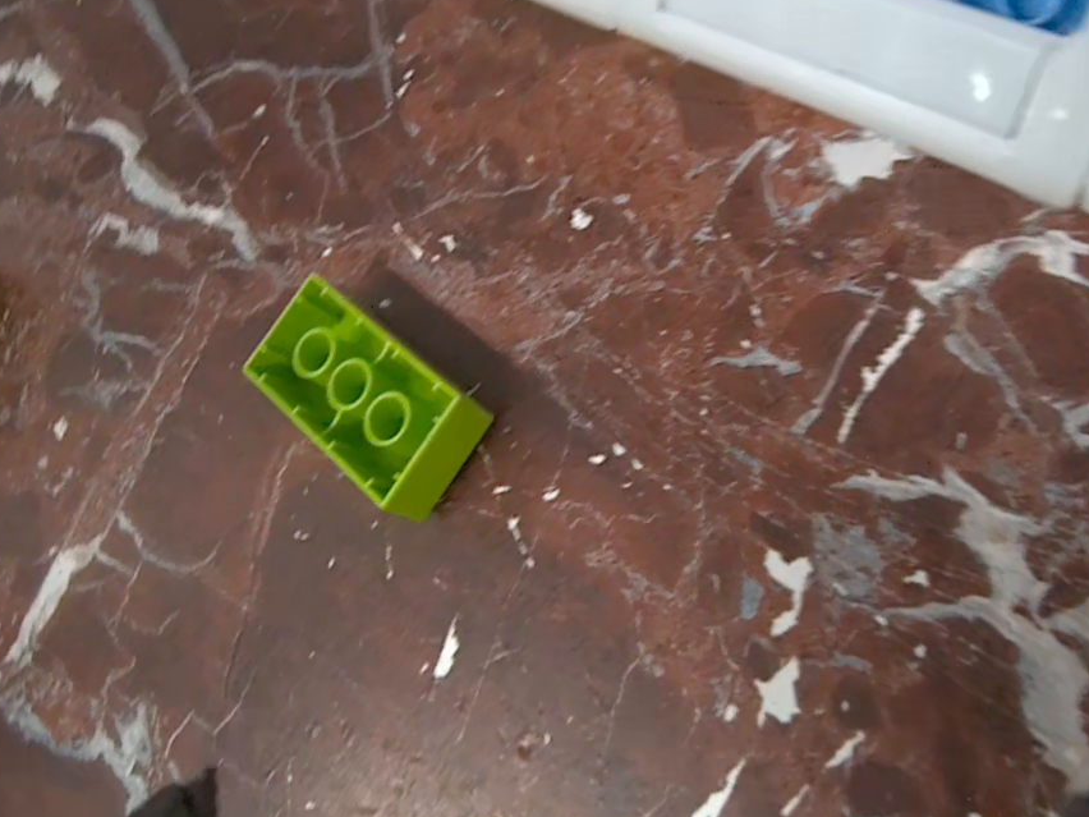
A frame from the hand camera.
**Question:** A hand reaching in from which edge of the photo is less likely to knock the lime green lego located at x=344, y=379, left or right?
**Answer:** Right

**Question:** Should someone behind the camera, looking the same way, grab the lime green lego located at x=344, y=379 with their left or right hand if they want to reach across their body?
**Answer:** Right

